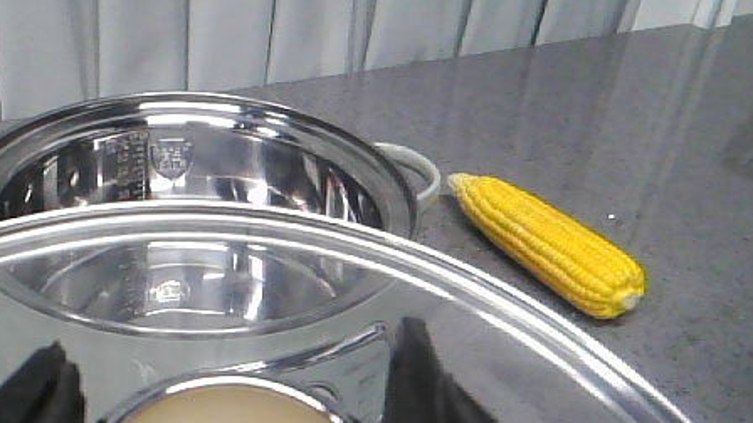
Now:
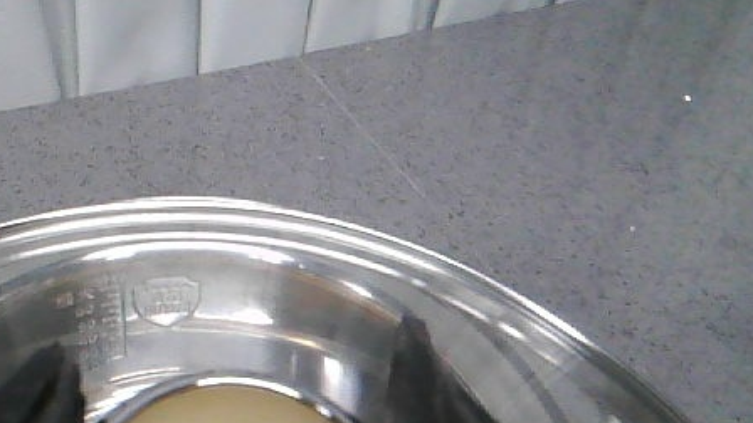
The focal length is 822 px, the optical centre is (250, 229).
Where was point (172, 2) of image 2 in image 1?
[168, 39]
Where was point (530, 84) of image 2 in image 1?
[436, 103]
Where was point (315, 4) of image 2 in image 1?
[273, 46]
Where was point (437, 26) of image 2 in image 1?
[368, 69]
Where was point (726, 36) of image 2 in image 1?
[589, 76]
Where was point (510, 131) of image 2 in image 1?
[418, 130]
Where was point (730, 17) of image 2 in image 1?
[593, 66]
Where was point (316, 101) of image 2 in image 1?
hidden
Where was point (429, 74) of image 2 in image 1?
[360, 97]
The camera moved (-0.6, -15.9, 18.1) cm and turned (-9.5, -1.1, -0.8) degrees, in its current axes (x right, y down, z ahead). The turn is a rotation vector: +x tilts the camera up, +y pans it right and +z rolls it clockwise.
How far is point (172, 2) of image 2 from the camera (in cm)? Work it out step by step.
Match in image 1: (168, 39)
Lens distortion: small
Corrected for the turn = (168, 39) rotated by (9.5, 1.1, 0.8) degrees = (184, -112)
Shift in y = -112 - 2 = -114 px
Pixels from centre = -112 - 229 = -341 px
Depth = (focal length * move down - pixels from centre * move ahead) / shift = (822 * (-15.9) - (-341) * 18.1) / (-114) = (-13069.8 - (-6172.1)) / (-114) = -6897.7 / (-114) = 60.5 cm
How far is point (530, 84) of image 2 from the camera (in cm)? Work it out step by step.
Match in image 1: (436, 103)
Lens distortion: small
Corrected for the turn = (436, 103) rotated by (9.5, 1.1, 0.8) degrees = (463, -40)
Shift in y = -40 - 84 = -124 px
Pixels from centre = -40 - 229 = -269 px
Depth = (focal length * move down - pixels from centre * move ahead) / shift = (822 * (-15.9) - (-269) * 18.1) / (-124) = (-13069.8 - (-4868.9)) / (-124) = -8200.9 / (-124) = 66.1 cm
